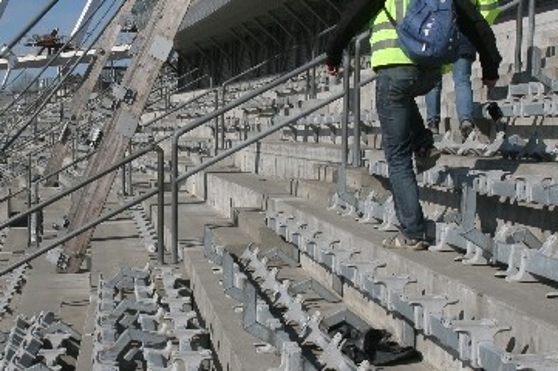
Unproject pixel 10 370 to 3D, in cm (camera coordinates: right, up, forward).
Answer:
(-126, -86, 444)

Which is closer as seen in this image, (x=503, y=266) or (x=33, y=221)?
(x=503, y=266)

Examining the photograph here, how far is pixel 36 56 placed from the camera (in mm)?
53857

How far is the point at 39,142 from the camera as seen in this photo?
2248 cm

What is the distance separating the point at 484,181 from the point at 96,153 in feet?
15.6

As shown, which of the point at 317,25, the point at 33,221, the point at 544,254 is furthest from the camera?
the point at 317,25

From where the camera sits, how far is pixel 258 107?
51.8ft

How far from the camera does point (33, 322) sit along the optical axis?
5.55 meters

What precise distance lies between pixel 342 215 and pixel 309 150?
3.55 meters

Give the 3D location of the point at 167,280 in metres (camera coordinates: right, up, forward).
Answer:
(-0.66, -0.57, 5.72)

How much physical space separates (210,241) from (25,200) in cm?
795

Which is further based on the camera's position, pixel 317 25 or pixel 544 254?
pixel 317 25

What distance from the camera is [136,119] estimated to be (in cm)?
815

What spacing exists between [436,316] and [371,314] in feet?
4.18

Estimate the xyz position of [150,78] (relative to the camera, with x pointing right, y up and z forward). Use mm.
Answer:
(-1104, 921, 8313)

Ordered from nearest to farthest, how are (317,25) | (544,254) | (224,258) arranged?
(544,254) < (224,258) < (317,25)

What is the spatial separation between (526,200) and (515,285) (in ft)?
2.07

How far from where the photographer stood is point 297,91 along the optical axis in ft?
51.6

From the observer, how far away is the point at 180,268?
6.48m

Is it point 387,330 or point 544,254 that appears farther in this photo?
point 387,330

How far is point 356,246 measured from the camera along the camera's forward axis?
499 cm

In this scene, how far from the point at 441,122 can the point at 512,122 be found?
1.96ft

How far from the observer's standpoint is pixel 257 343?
3.92m
